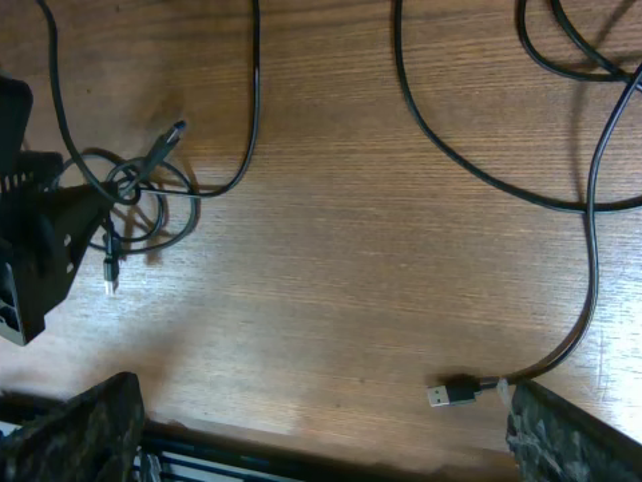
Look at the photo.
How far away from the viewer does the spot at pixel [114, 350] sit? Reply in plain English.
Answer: The spot at pixel [114, 350] has a depth from the camera of 0.393 metres.
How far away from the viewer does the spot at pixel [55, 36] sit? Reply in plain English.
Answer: The spot at pixel [55, 36] has a depth from the camera of 0.299 metres.
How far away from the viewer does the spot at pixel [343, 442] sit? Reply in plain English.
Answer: The spot at pixel [343, 442] has a depth from the camera of 0.341 metres.
